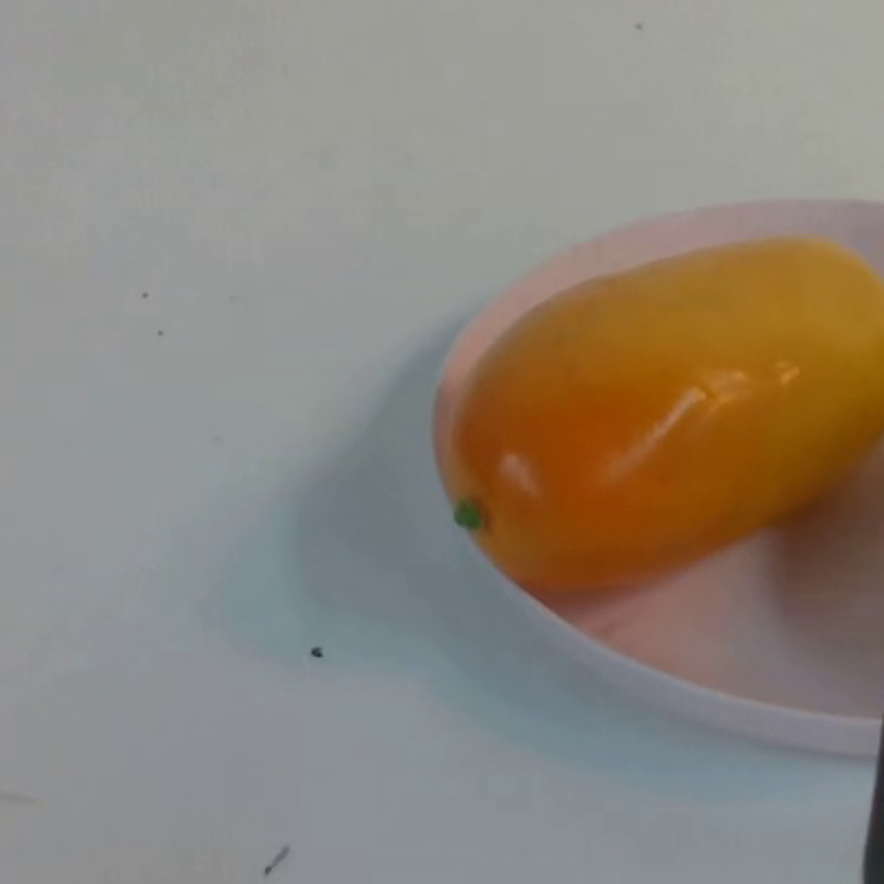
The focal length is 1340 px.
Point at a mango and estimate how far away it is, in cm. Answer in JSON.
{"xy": [684, 397], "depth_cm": 26.3}
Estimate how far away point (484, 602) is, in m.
0.300
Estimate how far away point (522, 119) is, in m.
0.465
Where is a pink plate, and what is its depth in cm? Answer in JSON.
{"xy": [782, 642], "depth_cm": 28.3}
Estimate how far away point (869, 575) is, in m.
0.295
